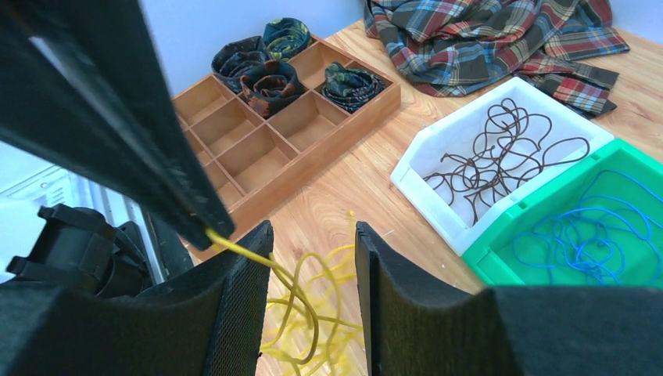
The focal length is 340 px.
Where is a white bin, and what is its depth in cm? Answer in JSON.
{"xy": [447, 137], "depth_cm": 37.9}
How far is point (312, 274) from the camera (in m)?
0.380
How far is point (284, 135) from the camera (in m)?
0.493
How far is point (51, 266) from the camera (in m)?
0.277
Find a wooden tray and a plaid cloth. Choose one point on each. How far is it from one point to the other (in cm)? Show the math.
Wooden tray: at (263, 156), depth ~ 48.9 cm
Plaid cloth: at (353, 85), depth ~ 45.6 cm
Difference across the image ~ 15.7 cm
Depth difference = 48.9 - 45.6 = 3.3 cm
Straight-line distance = sqrt(difference across the image**2 + depth difference**2) = sqrt(15.7**2 + 3.3**2) = 16.0 cm
